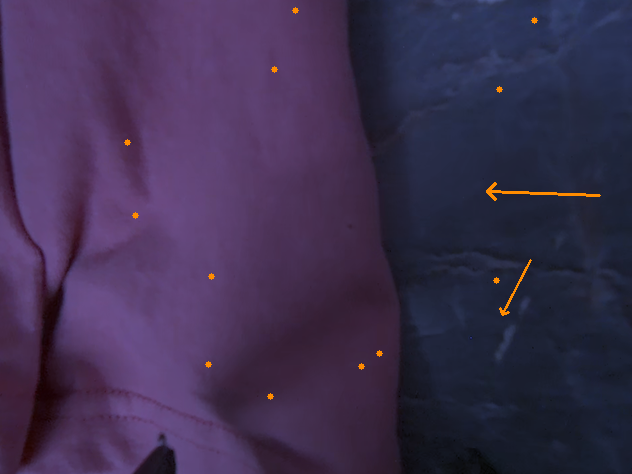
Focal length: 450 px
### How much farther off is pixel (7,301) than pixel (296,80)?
~35 millimeters

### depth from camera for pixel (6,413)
~112 millimeters

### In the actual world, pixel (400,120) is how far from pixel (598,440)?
~68 millimeters

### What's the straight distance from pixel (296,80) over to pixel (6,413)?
~101 millimeters

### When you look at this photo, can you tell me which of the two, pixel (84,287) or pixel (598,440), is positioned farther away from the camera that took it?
Pixel (84,287)

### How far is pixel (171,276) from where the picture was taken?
~105 millimeters

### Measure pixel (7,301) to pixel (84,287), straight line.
~23 millimeters

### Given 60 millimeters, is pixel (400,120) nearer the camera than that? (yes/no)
No

